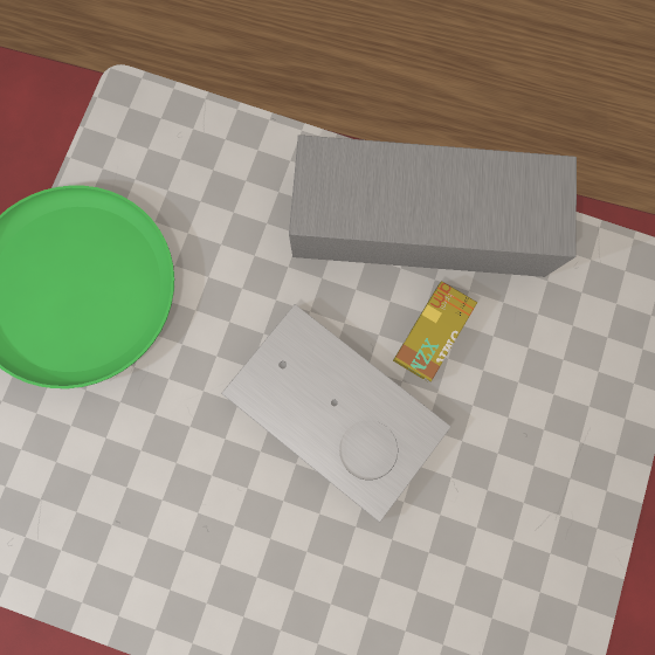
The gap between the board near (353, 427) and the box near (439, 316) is 0.014 m.
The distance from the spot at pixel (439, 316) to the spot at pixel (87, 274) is 0.275 m.
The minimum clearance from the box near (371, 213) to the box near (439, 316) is 0.013 m.
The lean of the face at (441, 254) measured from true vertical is 0°.
